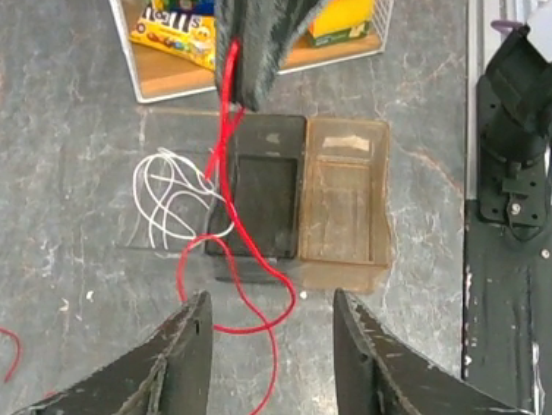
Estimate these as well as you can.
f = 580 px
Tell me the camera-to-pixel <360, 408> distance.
Around 9.7 cm.
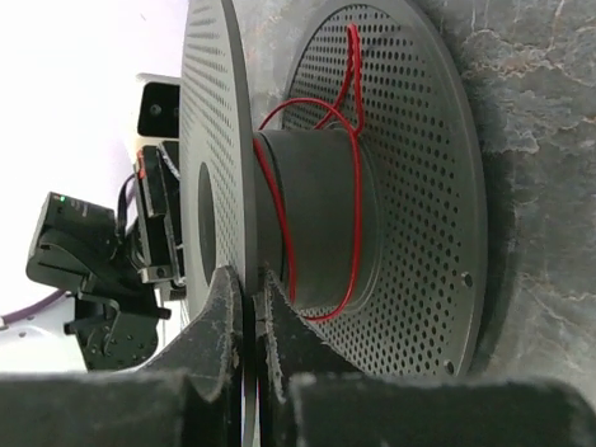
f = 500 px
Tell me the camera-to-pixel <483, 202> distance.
Around 15.1 cm.
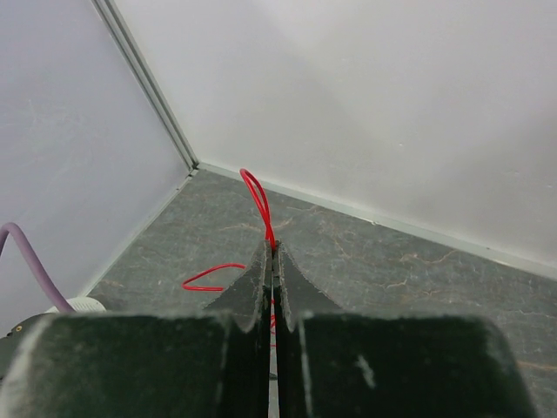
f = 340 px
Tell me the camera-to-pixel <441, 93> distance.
Around 48.4 cm.
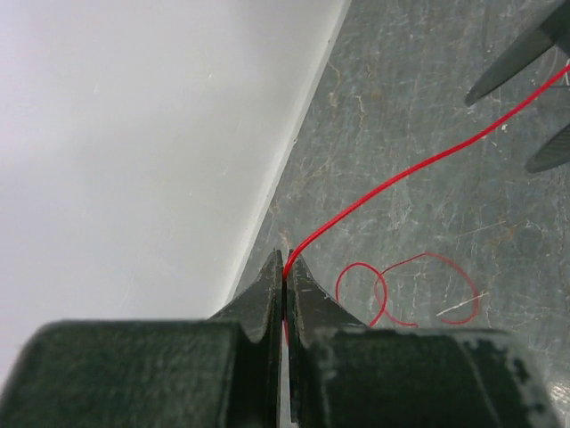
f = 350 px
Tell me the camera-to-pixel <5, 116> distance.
Around 41.7 cm.
